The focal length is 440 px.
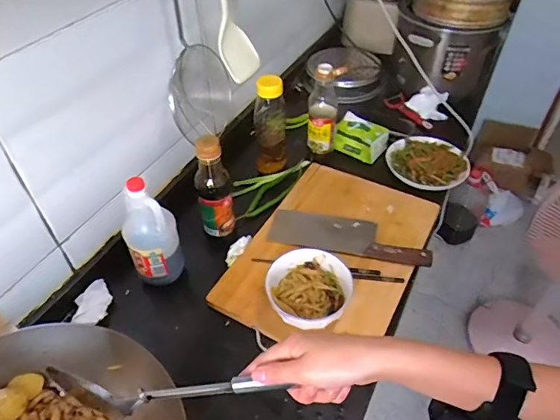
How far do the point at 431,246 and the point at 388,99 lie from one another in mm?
709

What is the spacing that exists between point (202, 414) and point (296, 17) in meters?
1.001

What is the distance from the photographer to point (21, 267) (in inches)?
25.83

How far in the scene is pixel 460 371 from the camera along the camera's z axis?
36.8 cm

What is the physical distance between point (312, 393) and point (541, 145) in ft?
6.642

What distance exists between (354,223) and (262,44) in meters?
0.669

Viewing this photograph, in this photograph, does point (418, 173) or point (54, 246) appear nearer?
point (54, 246)

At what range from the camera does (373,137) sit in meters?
0.986

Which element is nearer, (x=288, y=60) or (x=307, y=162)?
(x=307, y=162)

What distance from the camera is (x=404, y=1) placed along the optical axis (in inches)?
41.34

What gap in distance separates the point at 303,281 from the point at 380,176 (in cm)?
36.0

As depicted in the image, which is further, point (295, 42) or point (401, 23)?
point (295, 42)

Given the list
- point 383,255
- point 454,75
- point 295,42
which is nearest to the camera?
point 383,255

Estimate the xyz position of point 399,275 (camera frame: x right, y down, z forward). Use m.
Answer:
(0.211, 0.116, 0.774)

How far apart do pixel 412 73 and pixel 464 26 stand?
6.80 inches

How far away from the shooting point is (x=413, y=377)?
1.233ft

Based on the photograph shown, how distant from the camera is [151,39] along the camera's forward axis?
0.770m

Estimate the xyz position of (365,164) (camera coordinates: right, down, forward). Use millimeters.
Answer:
(196, -103, 996)

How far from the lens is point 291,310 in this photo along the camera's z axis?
2.269 feet

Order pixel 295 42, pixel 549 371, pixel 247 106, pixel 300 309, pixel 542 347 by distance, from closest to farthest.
pixel 549 371, pixel 300 309, pixel 247 106, pixel 295 42, pixel 542 347

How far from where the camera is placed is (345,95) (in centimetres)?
119.9

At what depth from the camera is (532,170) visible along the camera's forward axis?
1770 mm

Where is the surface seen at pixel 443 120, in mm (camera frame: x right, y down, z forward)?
(405, -221, 1085)
